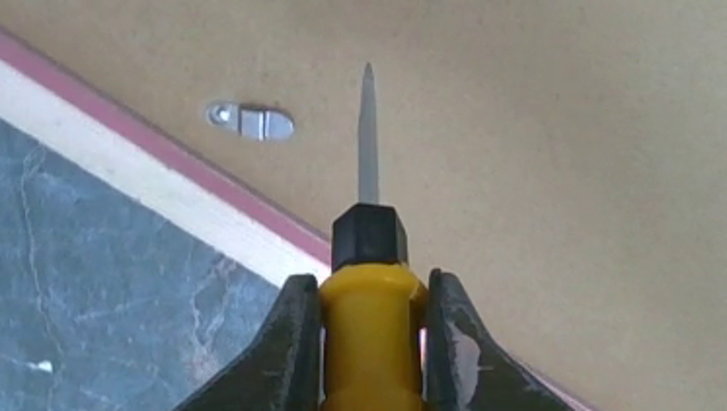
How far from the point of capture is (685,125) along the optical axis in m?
0.214

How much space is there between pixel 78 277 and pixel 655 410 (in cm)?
19.0

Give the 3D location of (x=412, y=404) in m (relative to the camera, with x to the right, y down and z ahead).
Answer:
(0.006, 0.026, 0.110)

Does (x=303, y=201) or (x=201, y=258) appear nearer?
(x=303, y=201)

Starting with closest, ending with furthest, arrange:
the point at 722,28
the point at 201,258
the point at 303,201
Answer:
the point at 722,28
the point at 303,201
the point at 201,258

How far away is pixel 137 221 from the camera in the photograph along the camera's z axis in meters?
0.256

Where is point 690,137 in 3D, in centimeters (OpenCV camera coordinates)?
(8.5, -1.8, 21.6)

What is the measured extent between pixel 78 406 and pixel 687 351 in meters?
0.208

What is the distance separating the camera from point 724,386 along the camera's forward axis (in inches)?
10.34

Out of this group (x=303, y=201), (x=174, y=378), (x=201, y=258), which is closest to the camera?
(x=303, y=201)

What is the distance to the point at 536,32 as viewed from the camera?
20.5 centimetres

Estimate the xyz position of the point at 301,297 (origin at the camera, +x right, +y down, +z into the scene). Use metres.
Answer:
(-0.009, 0.014, 0.128)

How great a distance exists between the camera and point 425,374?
4.55 inches

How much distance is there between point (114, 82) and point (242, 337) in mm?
98

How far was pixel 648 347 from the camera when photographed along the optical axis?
0.256 metres

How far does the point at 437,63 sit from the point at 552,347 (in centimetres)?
10.1

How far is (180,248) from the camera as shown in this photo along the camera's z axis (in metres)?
0.260

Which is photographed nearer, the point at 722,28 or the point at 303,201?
the point at 722,28

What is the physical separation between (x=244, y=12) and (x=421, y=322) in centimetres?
11.3

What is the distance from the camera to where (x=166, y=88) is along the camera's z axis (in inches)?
8.77

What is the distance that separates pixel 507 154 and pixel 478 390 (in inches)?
5.44

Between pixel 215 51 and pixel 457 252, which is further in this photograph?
pixel 457 252

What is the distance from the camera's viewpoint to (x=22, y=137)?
0.244 metres
